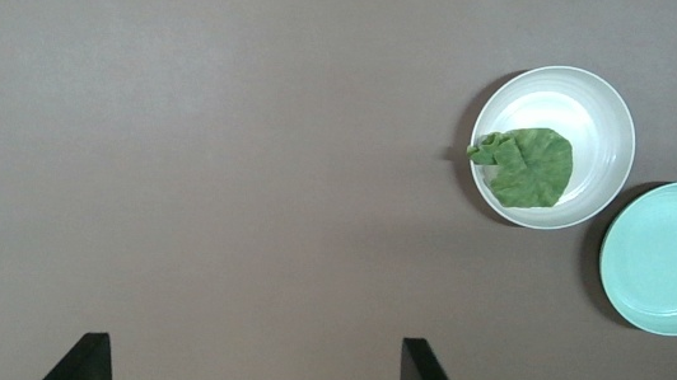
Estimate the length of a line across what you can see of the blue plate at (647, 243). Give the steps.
True size ≈ 17.8 cm
Edge pixels: (645, 193), (645, 329)
Size in pixels = 329 - 193 = 136 px
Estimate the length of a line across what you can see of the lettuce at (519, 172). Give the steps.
True size ≈ 9.5 cm
Edge pixels: (519, 130), (519, 206)
Size in pixels = 206 - 130 = 76 px
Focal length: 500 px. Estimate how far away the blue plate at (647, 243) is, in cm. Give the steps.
Depth = focal length * true size / size in pixels = 500 * 17.8 / 136 = 65.4 cm
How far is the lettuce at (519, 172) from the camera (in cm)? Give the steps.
Depth = focal length * true size / size in pixels = 500 * 9.5 / 76 = 62.5 cm
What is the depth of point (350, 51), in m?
0.605
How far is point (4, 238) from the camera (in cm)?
64.2
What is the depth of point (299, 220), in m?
0.633
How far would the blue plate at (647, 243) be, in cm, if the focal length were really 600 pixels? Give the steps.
Depth = focal length * true size / size in pixels = 600 * 17.8 / 136 = 78.5 cm
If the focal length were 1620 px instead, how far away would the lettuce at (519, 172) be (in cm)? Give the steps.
Depth = focal length * true size / size in pixels = 1620 * 9.5 / 76 = 202.5 cm
